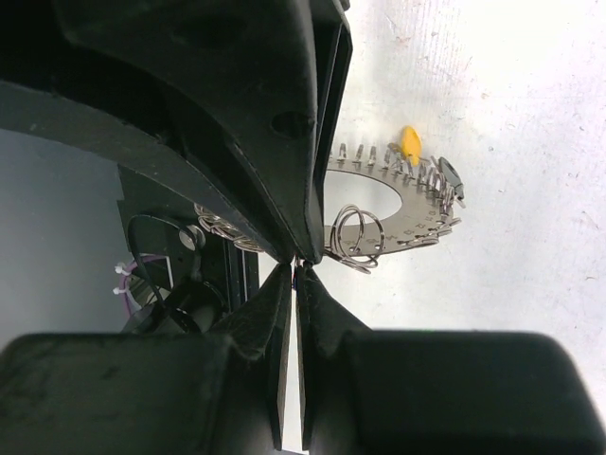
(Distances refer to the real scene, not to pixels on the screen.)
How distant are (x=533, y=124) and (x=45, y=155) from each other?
48.2cm

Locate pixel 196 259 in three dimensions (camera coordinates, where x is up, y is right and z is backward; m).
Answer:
(-0.036, -0.114, -0.405)

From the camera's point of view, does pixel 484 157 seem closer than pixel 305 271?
No

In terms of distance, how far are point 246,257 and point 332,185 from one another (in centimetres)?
12.9

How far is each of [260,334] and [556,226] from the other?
1.090 feet

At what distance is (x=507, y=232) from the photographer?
330 mm

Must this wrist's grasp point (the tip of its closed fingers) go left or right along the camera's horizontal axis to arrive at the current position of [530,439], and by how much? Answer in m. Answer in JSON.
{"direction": "right", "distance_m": 0.021}

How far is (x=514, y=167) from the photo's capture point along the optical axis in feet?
1.008

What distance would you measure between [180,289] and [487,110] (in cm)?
34.1

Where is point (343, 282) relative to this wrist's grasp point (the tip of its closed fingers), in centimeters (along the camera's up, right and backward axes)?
(-3.9, 4.7, -24.1)

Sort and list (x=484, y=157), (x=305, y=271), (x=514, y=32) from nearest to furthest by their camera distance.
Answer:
(x=305, y=271), (x=514, y=32), (x=484, y=157)

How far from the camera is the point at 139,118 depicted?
0.069 metres

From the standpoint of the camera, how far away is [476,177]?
31.7 centimetres

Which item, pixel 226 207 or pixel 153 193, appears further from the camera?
pixel 153 193

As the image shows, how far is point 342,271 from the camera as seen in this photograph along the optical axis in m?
0.385

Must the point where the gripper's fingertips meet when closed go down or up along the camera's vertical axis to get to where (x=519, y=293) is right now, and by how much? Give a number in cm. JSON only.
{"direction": "down", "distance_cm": 4.5}

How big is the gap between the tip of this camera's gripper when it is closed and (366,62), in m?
0.220

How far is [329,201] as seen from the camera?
0.355 meters

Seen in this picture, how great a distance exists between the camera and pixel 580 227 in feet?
1.033

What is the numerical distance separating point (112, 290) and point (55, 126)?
0.468 metres

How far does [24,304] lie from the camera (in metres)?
0.526

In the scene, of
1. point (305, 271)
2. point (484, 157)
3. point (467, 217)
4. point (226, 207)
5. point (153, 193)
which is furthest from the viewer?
point (153, 193)

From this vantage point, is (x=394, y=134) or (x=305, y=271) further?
(x=394, y=134)

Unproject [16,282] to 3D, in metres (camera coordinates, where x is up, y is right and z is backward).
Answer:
(-0.078, -0.394, -0.510)

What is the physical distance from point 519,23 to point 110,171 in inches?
15.61

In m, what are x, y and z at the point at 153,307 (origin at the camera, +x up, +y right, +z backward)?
(-0.075, -0.136, -0.343)

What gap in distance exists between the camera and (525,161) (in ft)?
0.995
